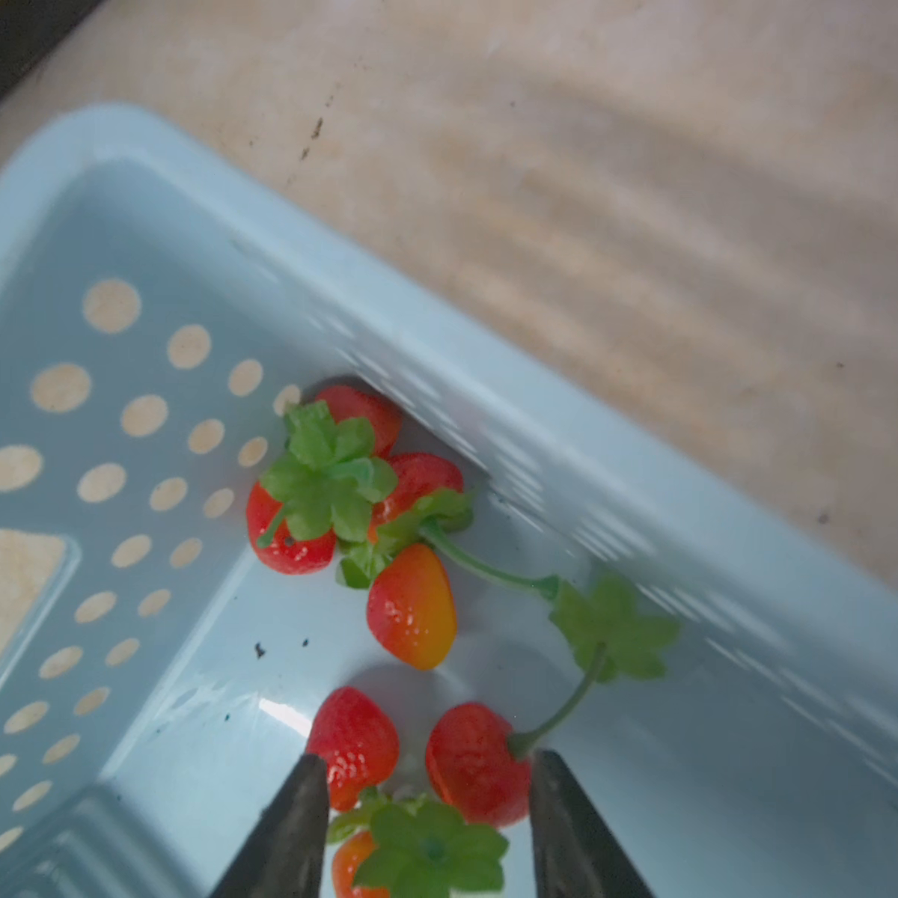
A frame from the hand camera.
| estimated width of the strawberry at (411, 605) | 2.1 cm |
| the strawberry at (411, 605) camera depth | 10.8 cm |
